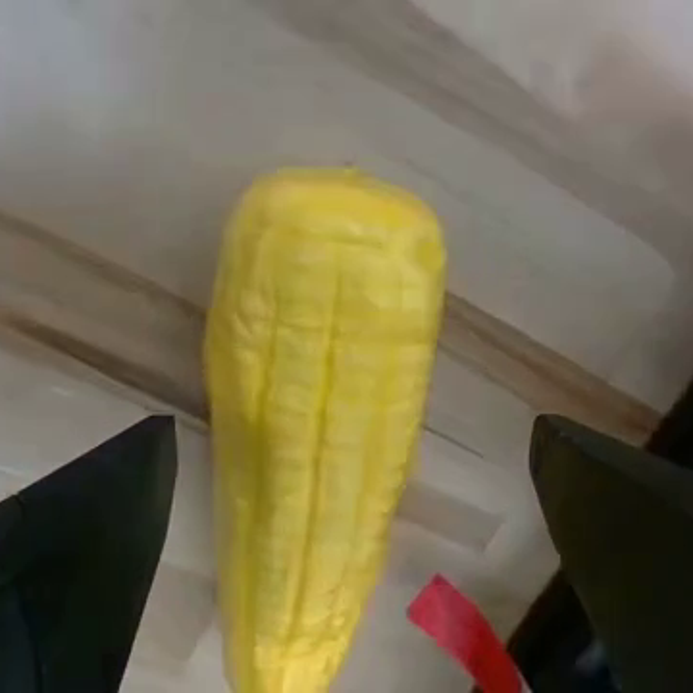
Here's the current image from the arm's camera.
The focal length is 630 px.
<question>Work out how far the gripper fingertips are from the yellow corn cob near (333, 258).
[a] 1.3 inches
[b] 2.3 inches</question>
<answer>a</answer>
